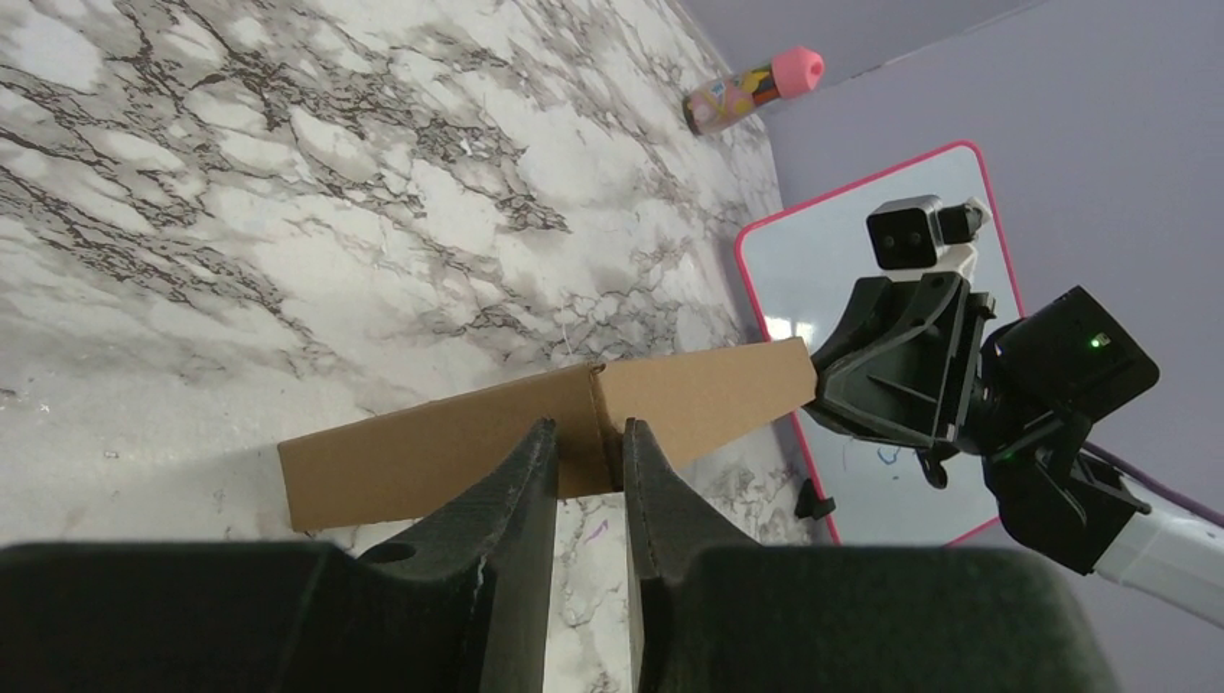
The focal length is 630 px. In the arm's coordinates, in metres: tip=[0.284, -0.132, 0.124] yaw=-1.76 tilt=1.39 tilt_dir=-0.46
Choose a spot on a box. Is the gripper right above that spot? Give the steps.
Box: at (376, 469)
Going straight down, the gripper lands at: (430, 460)
Error right in the picture ≈ -0.002 m
Error up in the picture ≈ 0.000 m
Picture right, in the arm's axes = (cos(yaw), sin(yaw)) = (cos(-1.76), sin(-1.76)) = (-0.188, -0.982)
Picture up, in the arm's axes = (-sin(yaw), cos(yaw)) = (0.982, -0.188)
Move = error right × picture right + error up × picture up = -0.002 × (-0.188, -0.982) + 0.000 × (0.982, -0.188) = (0.000, 0.002) m
Goal = tip + move = (0.284, -0.132) + (0.000, 0.002) = (0.284, -0.130) m
Length of the move = √(0.000² + 0.002²) = 0.002 m
Lined up (within 0.02 m)? 0.002 < 0.02, so yes
